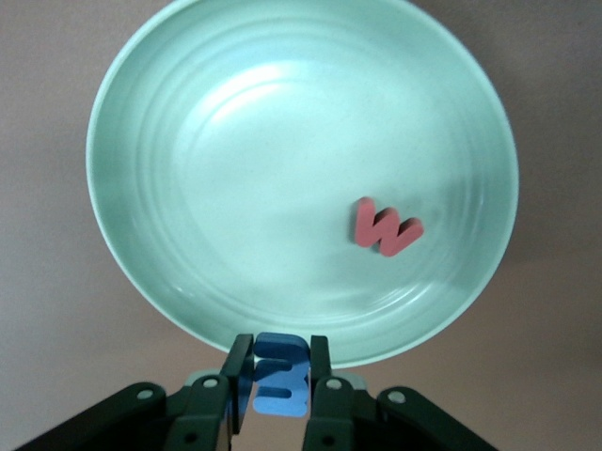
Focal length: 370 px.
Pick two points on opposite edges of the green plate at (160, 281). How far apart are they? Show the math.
Actual size: about 19.4 cm
Edge pixels: (88, 184), (517, 184)
Size in pixels = 517 - 88 = 429 px
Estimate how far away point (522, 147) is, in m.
0.172
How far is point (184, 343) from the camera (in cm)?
26.3
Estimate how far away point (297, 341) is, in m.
0.148
